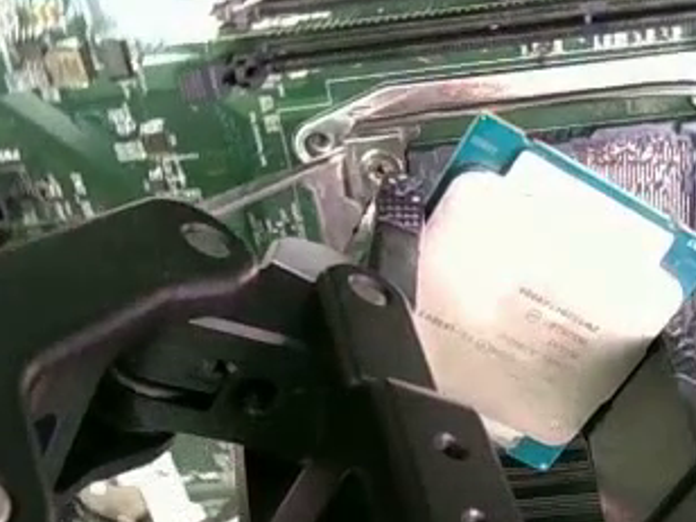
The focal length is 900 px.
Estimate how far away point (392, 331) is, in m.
0.11
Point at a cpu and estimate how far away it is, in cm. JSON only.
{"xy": [538, 297], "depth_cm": 14.5}
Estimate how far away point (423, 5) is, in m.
0.16
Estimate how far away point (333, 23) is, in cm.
16.3
